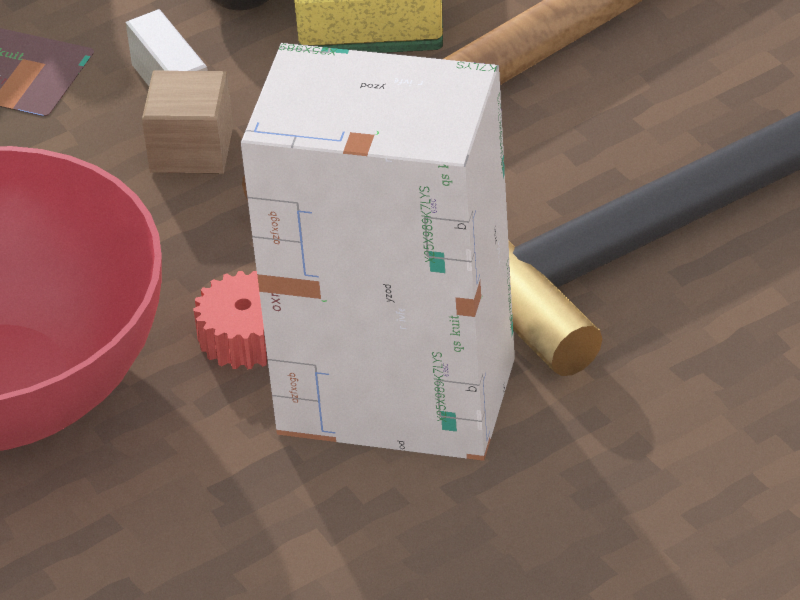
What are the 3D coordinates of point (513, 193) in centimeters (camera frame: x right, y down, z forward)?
(5.3, -5.0, 157.7)

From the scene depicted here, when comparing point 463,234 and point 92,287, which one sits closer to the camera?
point 463,234

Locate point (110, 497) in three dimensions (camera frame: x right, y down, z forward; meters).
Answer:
(-0.124, 0.085, 1.451)

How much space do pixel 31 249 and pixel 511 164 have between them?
230 millimetres

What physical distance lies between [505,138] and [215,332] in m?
0.20

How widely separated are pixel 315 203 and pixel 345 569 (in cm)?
15.8

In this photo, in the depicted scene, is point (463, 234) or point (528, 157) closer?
point (463, 234)

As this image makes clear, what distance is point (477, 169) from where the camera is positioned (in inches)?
53.64

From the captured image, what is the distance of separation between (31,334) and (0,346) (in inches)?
0.59

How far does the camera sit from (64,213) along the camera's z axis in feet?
5.01

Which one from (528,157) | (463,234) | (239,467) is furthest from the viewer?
(528,157)

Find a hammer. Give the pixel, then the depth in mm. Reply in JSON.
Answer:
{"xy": [630, 232], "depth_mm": 1524}

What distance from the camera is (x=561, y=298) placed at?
1488 mm

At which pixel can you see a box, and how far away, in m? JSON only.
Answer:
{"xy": [382, 248], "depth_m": 1.379}

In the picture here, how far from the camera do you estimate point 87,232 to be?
152.2cm

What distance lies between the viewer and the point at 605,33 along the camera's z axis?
1.66 metres

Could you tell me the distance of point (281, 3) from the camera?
1691 mm

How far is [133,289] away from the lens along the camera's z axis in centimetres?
149.9

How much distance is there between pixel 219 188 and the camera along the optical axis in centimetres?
159.2
